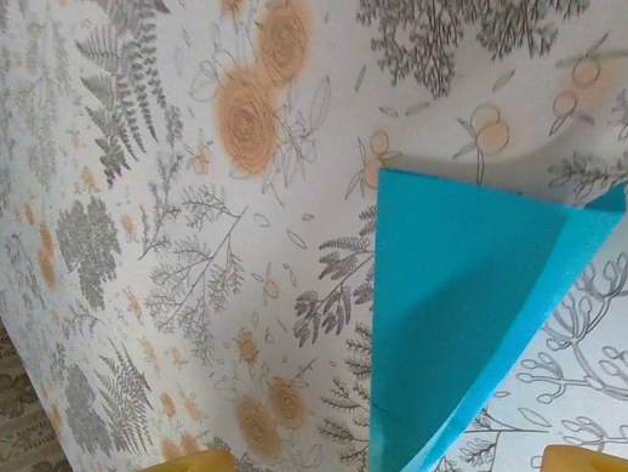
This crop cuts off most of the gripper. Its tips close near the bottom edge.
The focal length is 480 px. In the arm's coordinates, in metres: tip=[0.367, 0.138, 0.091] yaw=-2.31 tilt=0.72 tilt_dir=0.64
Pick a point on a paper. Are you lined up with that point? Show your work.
Paper: at (478, 263)
Going straight down, the gripper lands at: (547, 344)
Error right in the picture ≈ -0.024 m
Error up in the picture ≈ 0.023 m
Picture right, in the arm's axes = (cos(yaw), sin(yaw)) = (cos(-2.31), sin(-2.31)) = (-0.674, -0.739)
Picture up, in the arm's axes = (-sin(yaw), cos(yaw)) = (0.739, -0.674)
Move = error right × picture right + error up × picture up = -0.024 × (-0.674, -0.739) + 0.023 × (0.739, -0.674) = (0.033, 0.002) m
New position = tip + move = (0.367, 0.138) + (0.033, 0.002) = (0.400, 0.140) m
Length of the move = √(0.033² + 0.002²) = 0.033 m
Lined up (within 0.02 m)? 0.033 ≥ 0.02, so no
